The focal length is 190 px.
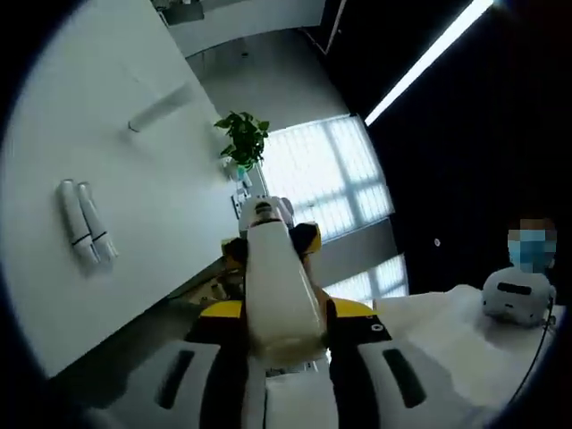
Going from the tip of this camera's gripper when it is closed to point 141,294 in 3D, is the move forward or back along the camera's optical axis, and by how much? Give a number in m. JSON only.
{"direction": "forward", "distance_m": 0.102}

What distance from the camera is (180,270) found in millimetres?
383

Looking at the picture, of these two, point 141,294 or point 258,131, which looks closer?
point 141,294

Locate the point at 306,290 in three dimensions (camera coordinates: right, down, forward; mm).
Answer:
(9, 41, 96)

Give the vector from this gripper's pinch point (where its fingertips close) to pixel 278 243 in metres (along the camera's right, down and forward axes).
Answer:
(-0.005, -0.030, 0.007)

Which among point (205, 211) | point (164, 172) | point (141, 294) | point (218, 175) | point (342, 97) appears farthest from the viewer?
point (342, 97)

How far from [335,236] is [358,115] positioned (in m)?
2.025

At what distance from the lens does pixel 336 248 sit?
2681 millimetres

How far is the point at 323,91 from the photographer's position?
259.2 centimetres

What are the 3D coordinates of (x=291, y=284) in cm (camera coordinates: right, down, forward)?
(0.1, 3.9, 10.0)

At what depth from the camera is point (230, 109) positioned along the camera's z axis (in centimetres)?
244.0

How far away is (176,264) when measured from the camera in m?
0.374

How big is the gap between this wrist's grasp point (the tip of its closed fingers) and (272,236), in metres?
0.039

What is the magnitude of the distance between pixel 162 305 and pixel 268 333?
329 mm

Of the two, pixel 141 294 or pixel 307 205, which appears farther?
pixel 307 205

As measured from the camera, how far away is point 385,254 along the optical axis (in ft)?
9.005

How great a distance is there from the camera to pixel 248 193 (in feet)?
5.981

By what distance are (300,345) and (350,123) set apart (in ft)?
10.426

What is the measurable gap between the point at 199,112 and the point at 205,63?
2731mm

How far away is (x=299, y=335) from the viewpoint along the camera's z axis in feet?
0.244

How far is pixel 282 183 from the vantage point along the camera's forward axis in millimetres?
2605

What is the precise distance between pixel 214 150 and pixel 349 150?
2.222 meters

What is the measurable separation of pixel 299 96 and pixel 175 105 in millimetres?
2845

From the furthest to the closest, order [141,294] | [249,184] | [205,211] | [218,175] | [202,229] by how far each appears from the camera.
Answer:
[249,184]
[218,175]
[205,211]
[202,229]
[141,294]

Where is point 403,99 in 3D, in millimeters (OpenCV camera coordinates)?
(1450, -1460, 1732)

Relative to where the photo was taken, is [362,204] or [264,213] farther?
[362,204]

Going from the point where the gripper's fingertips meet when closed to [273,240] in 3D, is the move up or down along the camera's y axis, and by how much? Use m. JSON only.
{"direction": "up", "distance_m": 0.032}
